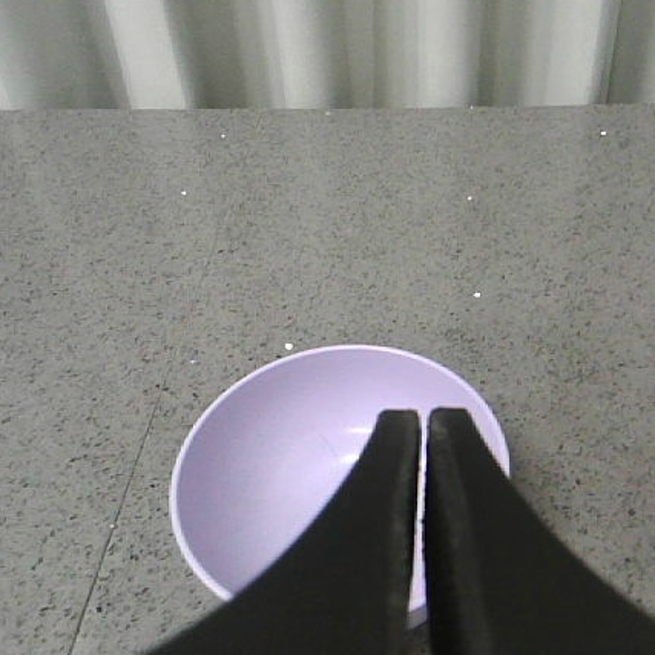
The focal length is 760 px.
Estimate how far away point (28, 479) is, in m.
0.37
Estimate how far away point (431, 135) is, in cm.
63.5
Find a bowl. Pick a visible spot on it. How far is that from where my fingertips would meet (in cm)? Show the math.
Where the fingertips would meet: at (425, 465), depth ≈ 12.0 cm
Bowl: at (275, 445), depth ≈ 34.8 cm
Ahead = object depth − fingertip depth = 34.8 − 12.0 = 22.8 cm
Right of the fingertips ≈ -6.8 cm
Down from the fingertips ≈ 4.8 cm
Straight-line distance = √(ahead² + right² + down²) = √(22.8² + (-6.8)² + 4.8²) = 24.3 cm
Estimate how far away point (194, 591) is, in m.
0.32
